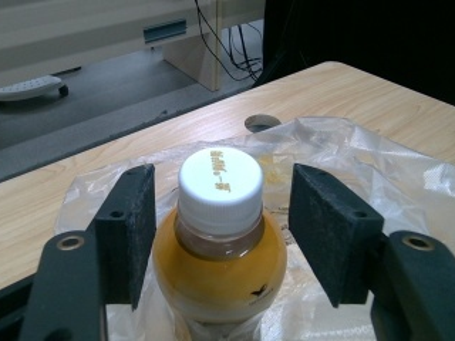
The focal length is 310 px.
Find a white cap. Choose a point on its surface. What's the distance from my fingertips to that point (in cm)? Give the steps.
Where the fingertips would meet: at (217, 191), depth ≈ 11.4 cm
White cap: at (221, 178), depth ≈ 10.6 cm
Ahead = object depth − fingertip depth = 10.6 − 11.4 = -0.8 cm
Right of the fingertips ≈ 0.1 cm
Down from the fingertips ≈ -0.5 cm
Distance = √(ahead² + right² + down²) = √((-0.8)² + 0.1² + (-0.5)²) = 0.9 cm
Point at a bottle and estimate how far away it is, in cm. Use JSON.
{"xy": [218, 245], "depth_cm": 11.1}
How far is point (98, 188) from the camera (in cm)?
22.8
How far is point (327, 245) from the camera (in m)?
0.082
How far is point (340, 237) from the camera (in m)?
0.075
